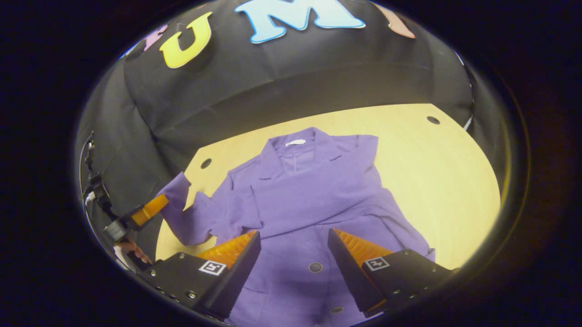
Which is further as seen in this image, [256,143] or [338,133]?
[256,143]

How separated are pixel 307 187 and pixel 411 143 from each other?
11.88 inches

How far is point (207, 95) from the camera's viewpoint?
1.415ft

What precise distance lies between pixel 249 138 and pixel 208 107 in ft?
0.797

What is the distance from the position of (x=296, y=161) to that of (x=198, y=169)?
425 millimetres

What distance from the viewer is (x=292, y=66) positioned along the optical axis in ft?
1.137

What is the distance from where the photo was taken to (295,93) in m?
0.432

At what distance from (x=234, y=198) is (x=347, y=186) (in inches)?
9.43

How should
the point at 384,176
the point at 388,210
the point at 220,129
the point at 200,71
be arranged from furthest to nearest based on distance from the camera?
1. the point at 220,129
2. the point at 200,71
3. the point at 384,176
4. the point at 388,210

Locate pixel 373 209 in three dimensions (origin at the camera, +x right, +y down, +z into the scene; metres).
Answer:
(0.132, 0.077, 0.198)

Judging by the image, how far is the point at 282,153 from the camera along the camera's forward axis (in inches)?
15.01

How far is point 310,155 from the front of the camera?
348 mm

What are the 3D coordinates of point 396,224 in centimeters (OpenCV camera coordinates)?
(16.4, 10.1, 16.7)

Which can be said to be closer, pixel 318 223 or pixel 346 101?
pixel 318 223

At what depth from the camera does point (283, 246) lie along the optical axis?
0.206 meters

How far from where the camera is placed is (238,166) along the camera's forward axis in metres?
0.408

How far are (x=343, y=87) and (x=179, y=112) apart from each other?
0.697 m

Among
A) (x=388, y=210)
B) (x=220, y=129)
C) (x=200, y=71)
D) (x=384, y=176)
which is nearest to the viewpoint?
(x=388, y=210)

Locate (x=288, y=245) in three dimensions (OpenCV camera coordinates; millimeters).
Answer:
(-6, 144, 206)

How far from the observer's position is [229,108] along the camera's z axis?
0.483 metres

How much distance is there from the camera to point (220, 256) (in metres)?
0.081

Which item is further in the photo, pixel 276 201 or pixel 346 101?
pixel 346 101

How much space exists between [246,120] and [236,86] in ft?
0.526
